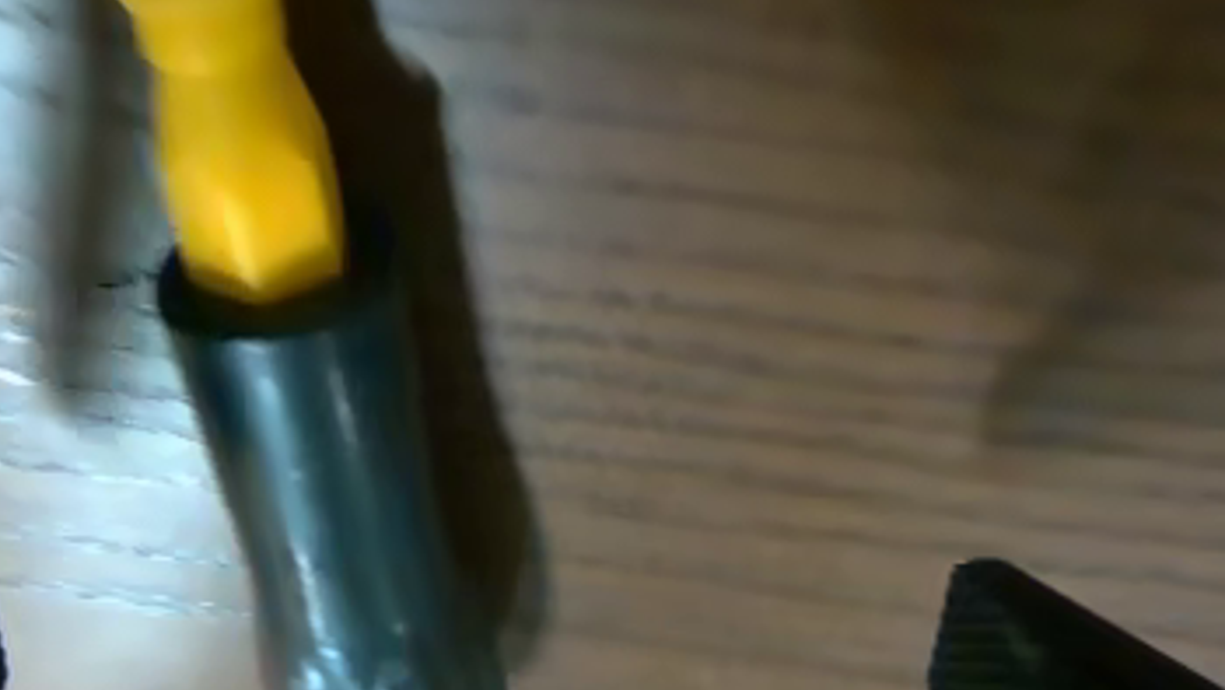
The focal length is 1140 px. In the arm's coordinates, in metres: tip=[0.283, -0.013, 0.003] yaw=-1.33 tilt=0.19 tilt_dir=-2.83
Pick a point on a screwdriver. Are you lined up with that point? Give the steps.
Screwdriver: pixel (348, 558)
Going straight down, the gripper lands at: (456, 620)
Gap right in the image ≈ -0.009 m
Gap up in the image ≈ 0.011 m
Image right, in the arm's axes = (cos(yaw), sin(yaw)) = (cos(-1.33), sin(-1.33)) = (0.238, -0.971)
Image up, in the arm's axes = (-sin(yaw), cos(yaw)) = (0.971, 0.238)
Move = gap right × image right + gap up × image up = -0.009 × (0.238, -0.971) + 0.011 × (0.971, 0.238) = (0.009, 0.011) m
Target = tip + move = (0.283, -0.013) + (0.009, 0.011) = (0.292, -0.002) m
Length of the move = √(0.009² + 0.011²) = 0.014 m
Lined up (within 0.02 m)? 0.014 < 0.02, so yes
